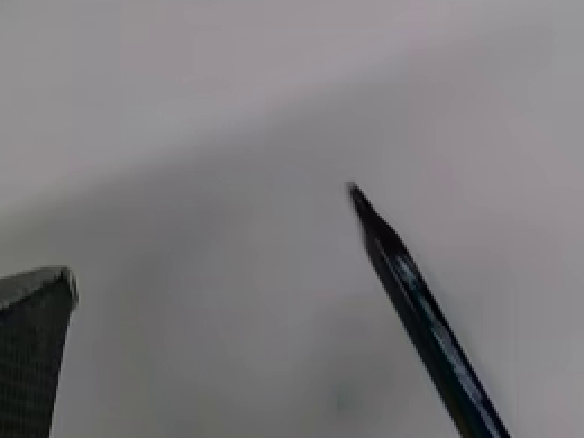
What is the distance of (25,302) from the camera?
3.43 inches

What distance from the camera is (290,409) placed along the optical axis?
8.71 inches

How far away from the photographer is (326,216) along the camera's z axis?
261 millimetres

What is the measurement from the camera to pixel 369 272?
0.25 meters
